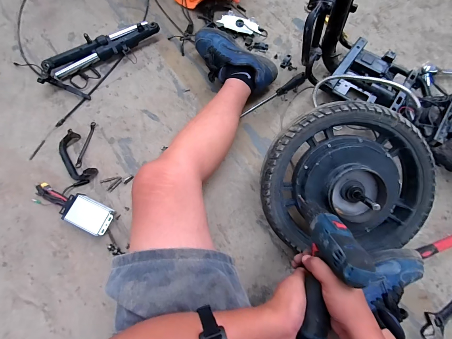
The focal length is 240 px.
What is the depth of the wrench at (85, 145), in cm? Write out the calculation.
Edge pixels: (94, 122), (77, 168)
True size across the view ≈ 14.4 cm
Apparent size = √((94 − 77)² + (168 − 122)²) = 49 px
Depth = focal length × true size ÷ apparent size = 240 × 14.4 ÷ 49 = 70.5 cm
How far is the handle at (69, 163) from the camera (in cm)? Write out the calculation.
Edge pixels: (65, 135), (89, 182)
True size across the view ≈ 14.9 cm
Apparent size = √((89 − 65)² + (182 − 135)²) = 53 px
Depth = focal length × true size ÷ apparent size = 240 × 14.9 ÷ 53 = 67.5 cm
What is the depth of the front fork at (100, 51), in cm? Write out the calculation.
Edge pixels: (42, 74), (158, 24)
True size across the view ≈ 41.5 cm
Apparent size = √((158 − 42)² + (74 − 24)²) = 126 px
Depth = focal length × true size ÷ apparent size = 240 × 41.5 ÷ 126 = 79.0 cm
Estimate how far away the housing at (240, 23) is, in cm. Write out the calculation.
Edge pixels: (216, 20), (266, 36)
True size across the view ≈ 18.2 cm
Apparent size = √((266 − 216)² + (36 − 20)²) = 52 px
Depth = focal length × true size ÷ apparent size = 240 × 18.2 ÷ 52 = 84.0 cm
